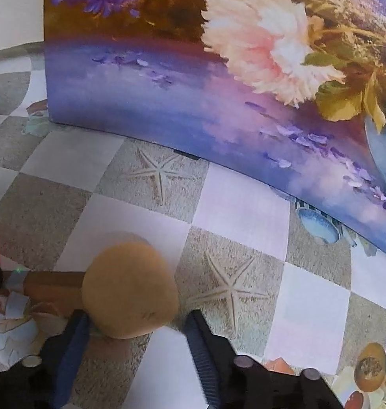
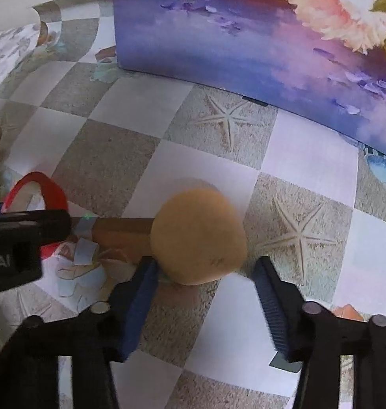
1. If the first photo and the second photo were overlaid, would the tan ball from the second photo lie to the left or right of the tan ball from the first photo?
right
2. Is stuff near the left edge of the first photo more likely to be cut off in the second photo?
no
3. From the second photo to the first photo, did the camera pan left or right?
right
